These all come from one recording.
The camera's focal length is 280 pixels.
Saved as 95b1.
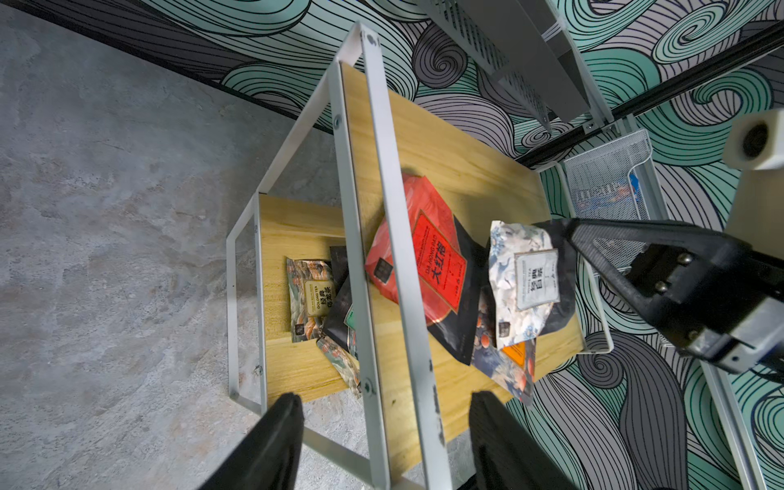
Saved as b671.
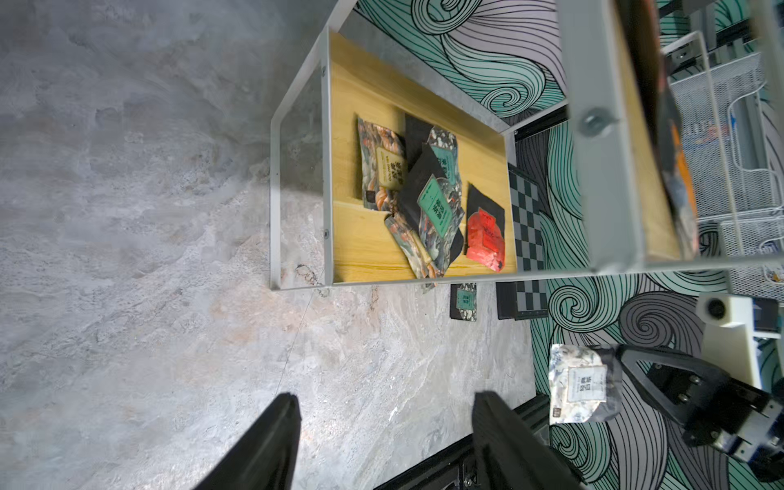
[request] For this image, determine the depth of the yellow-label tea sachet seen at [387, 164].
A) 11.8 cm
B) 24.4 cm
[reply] B
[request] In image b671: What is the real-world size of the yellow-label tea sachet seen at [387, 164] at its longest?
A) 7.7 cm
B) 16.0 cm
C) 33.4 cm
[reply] A
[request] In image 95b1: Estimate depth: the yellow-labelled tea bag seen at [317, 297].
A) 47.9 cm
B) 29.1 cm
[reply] B
